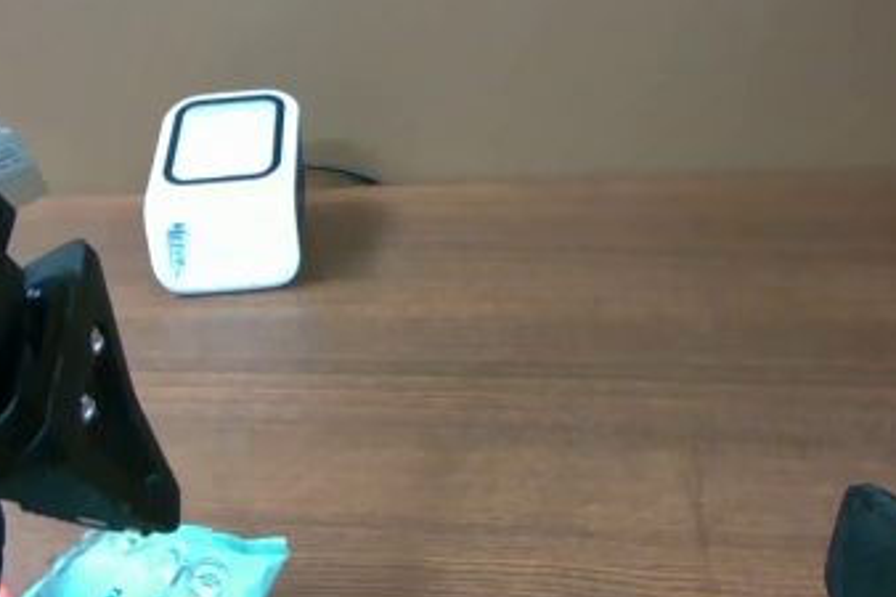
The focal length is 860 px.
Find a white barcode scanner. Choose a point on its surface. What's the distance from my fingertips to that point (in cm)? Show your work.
Where the fingertips would meet: at (414, 525), depth ≈ 9.5 cm
White barcode scanner: at (221, 208), depth ≈ 49.9 cm
Forward = object depth − fingertip depth = 49.9 − 9.5 = 40.4 cm
Right of the fingertips ≈ -11.3 cm
Down from the fingertips ≈ -3.5 cm
Total distance = √(forward² + right² + down²) = √(40.4² + (-11.3)² + (-3.5)²) = 42.1 cm
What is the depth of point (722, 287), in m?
0.482
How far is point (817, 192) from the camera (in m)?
0.578
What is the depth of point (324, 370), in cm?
44.1
